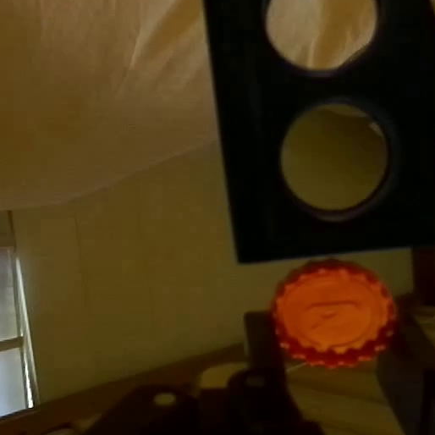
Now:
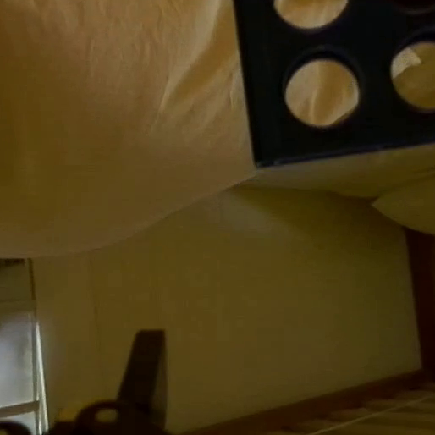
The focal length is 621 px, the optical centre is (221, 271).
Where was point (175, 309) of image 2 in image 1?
[162, 238]
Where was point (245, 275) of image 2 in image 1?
hidden
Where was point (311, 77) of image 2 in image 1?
[310, 17]
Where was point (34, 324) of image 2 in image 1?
[14, 260]
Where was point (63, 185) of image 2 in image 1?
[20, 153]
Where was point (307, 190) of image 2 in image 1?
hidden
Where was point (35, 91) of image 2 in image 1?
out of view
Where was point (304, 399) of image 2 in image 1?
hidden
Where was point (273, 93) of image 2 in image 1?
[263, 166]
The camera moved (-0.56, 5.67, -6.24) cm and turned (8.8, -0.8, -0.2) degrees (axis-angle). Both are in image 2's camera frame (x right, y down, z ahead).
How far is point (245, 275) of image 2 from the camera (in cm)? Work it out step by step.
In image 1: hidden, so can't triangulate
Depth ~ 169.3 cm
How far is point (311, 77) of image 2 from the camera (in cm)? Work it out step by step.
In image 1: (310, 17)
Lens distortion: small
With the camera's turn undone = (310, 17) rotated by (-8.8, 0.8, 0.2) degrees = (315, 122)
Parallax in y = 122 - 77 = 45 px
Pixels from centre = 122 - 271 = -149 px
Depth = (focal length * move down - pixels from centre * move ahead) / parallax = (621 * 5.67 - (-149) * (-6.24)) / 45 = (3521.07 - 929.76) / 45 = 2591.31 / 45 = 57.6 cm
